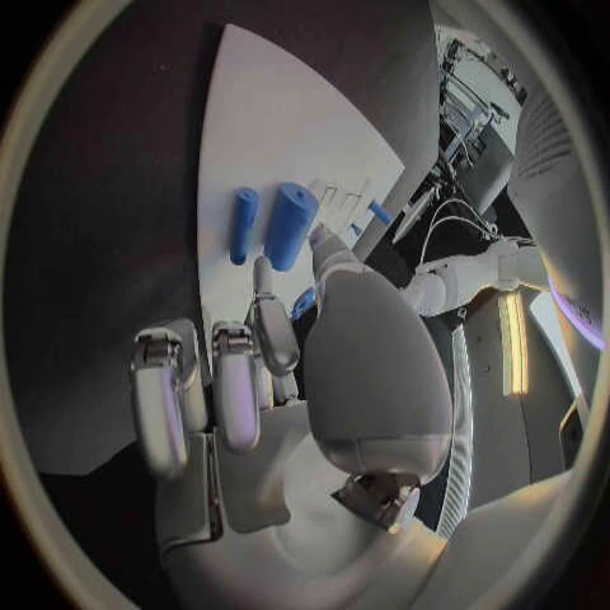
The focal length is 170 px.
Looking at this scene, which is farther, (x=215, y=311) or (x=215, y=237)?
(x=215, y=311)

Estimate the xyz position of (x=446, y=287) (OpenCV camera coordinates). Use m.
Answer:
(0.376, -0.035, 0.342)

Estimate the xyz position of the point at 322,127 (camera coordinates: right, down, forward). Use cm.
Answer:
(1.7, -11.1, 10.6)

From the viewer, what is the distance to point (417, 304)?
37.6cm

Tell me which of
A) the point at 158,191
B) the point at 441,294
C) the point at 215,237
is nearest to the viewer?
the point at 158,191

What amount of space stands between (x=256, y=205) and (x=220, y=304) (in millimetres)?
107

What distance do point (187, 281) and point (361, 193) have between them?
0.817ft

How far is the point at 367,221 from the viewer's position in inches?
14.28

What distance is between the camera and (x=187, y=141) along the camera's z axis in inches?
2.37

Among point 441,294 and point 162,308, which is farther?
point 441,294

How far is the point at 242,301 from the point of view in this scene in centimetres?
20.7

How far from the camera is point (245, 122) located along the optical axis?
7.1 cm

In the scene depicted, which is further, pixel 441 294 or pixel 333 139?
pixel 441 294

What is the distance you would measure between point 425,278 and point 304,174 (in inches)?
15.55

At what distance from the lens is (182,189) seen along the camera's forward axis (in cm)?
7.6

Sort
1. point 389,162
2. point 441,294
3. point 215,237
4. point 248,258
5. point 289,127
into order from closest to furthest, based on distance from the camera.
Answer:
point 289,127, point 215,237, point 248,258, point 389,162, point 441,294

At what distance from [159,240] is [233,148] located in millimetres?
64

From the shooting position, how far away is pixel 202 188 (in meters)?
0.082

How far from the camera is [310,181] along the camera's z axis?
0.144 m

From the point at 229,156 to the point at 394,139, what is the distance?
238 millimetres

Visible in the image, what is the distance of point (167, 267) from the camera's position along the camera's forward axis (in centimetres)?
9.9

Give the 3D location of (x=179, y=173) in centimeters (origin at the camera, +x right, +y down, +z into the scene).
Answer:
(-6.5, -5.7, 6.8)

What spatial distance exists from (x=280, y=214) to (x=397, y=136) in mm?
217
